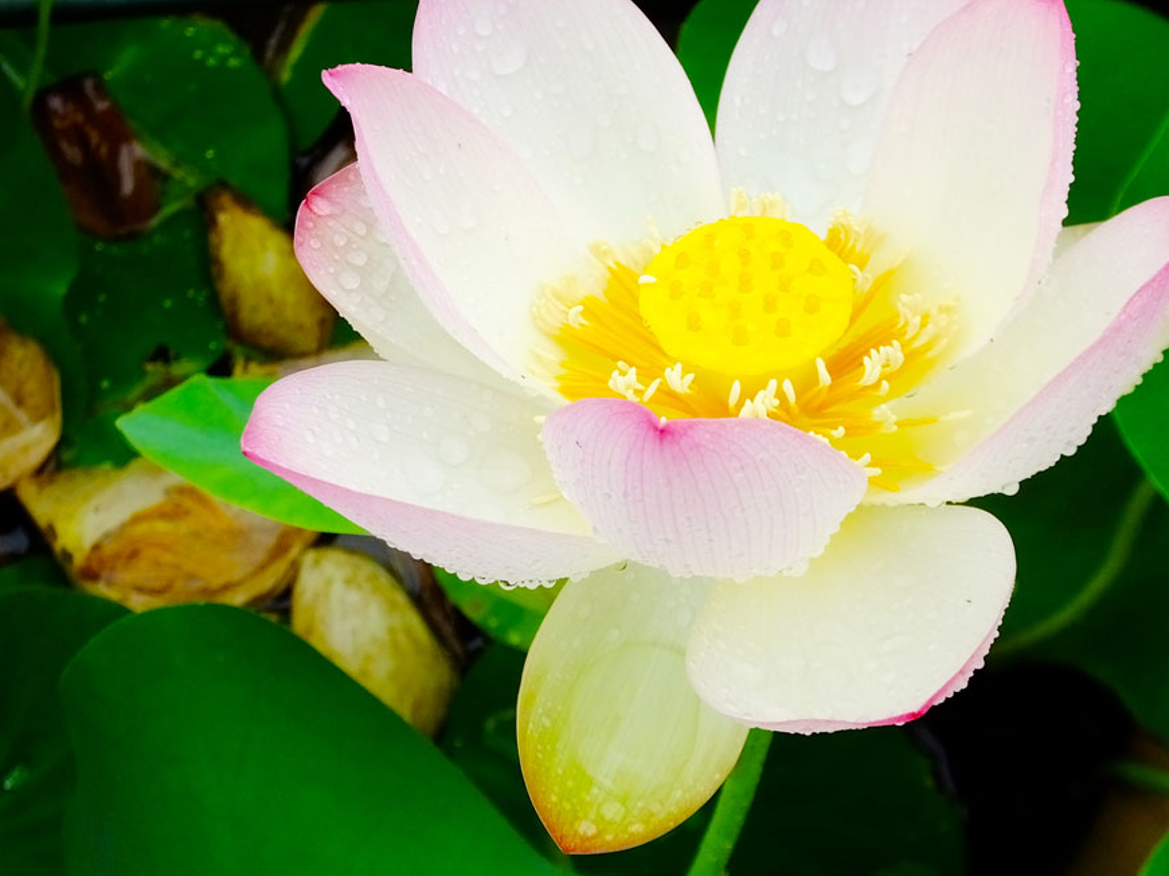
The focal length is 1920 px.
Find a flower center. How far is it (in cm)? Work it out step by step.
Location: (758, 333)
Endpoints: (542, 296), (941, 363)
Apparent span = sqrt((941 - 542)**2 + (363 - 296)**2) = 405 px
Physical span ~ 8.6 cm
Distance = focal length * physical span / apparent span = 1920 * 8.6 / 405 = 40.8 cm
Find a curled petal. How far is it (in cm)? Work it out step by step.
Location: (426, 466)
Endpoints: (262, 394), (617, 558)
Apparent span = sqrt((617 - 262)**2 + (558 - 394)**2) = 391 px
Physical span ~ 7.7 cm
Distance = focal length * physical span / apparent span = 1920 * 7.7 / 391 = 37.8 cm
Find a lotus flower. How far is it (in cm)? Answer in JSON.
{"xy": [722, 341], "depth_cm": 40.2}
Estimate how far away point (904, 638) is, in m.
0.359
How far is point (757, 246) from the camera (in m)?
0.409
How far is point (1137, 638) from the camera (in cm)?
51.4
